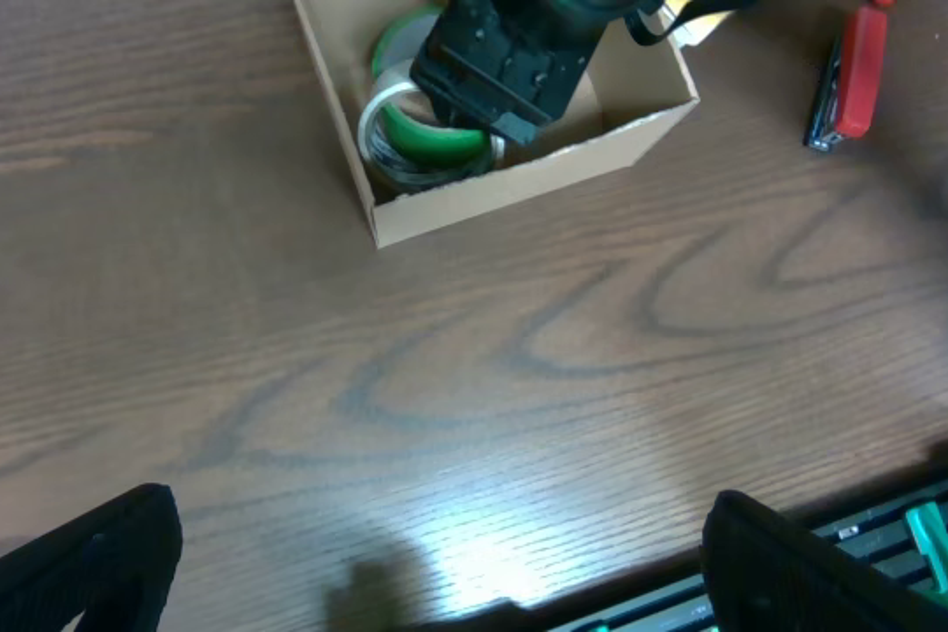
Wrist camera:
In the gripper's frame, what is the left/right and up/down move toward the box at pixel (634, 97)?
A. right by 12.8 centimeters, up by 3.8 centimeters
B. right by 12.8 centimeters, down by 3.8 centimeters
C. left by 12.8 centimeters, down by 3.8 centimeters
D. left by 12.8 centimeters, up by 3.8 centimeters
A. right by 12.8 centimeters, up by 3.8 centimeters

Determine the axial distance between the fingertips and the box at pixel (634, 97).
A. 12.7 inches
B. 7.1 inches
A. 12.7 inches

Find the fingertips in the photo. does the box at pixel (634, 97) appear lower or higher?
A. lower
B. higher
B. higher

